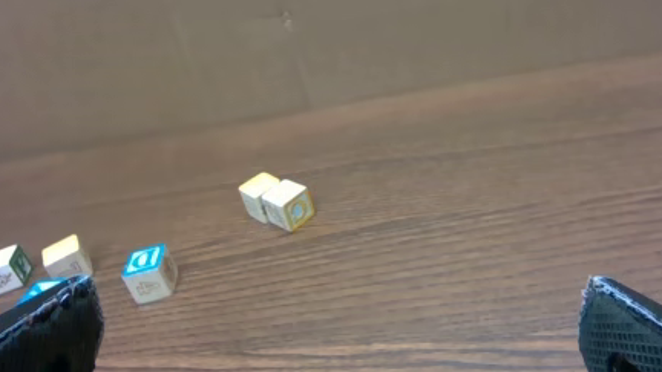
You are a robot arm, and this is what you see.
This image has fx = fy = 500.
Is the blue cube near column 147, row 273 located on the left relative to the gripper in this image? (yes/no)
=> yes
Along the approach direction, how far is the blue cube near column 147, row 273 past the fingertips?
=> 22.4 cm
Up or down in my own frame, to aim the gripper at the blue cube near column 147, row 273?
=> down
